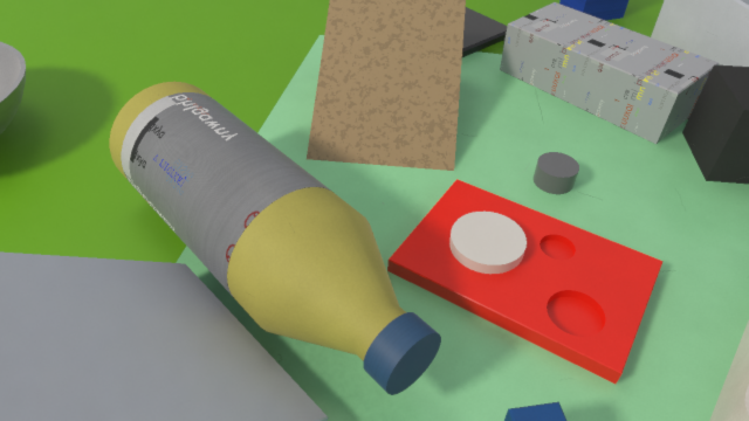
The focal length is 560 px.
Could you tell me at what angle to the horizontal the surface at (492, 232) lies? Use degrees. 0
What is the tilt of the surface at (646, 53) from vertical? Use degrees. 90
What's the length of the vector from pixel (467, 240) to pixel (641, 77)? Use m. 0.18
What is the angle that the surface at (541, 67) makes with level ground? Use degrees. 90
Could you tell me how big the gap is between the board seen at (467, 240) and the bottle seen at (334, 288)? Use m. 0.02
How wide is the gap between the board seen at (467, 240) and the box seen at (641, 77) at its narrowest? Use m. 0.12
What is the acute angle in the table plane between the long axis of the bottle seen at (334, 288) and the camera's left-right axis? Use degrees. 48
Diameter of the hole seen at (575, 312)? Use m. 0.03
